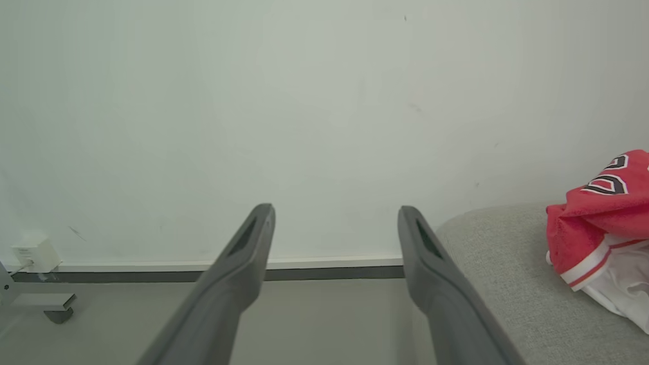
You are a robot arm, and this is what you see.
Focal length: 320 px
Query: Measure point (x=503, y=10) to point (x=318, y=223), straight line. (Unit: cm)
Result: 55
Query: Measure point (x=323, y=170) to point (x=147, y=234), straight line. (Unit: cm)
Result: 47
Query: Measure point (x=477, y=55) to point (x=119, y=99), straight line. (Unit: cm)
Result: 69
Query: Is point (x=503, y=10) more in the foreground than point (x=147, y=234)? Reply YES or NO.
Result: YES
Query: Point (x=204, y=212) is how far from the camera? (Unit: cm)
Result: 74
